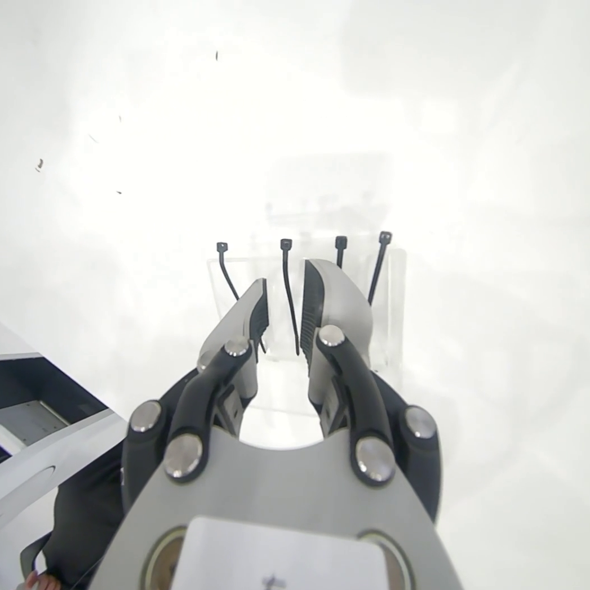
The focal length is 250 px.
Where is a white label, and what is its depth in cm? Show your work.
Position in the image: (226, 557)
Opposite edges: (180, 555), (383, 555)
Apparent size = 383 - 180 = 203 px
Real size ≈ 3.5 cm
Depth = focal length · real size / apparent size = 250 · 3.5 / 203 = 4.3 cm
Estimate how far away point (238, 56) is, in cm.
13.2
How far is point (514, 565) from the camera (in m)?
0.18
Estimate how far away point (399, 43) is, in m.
0.11
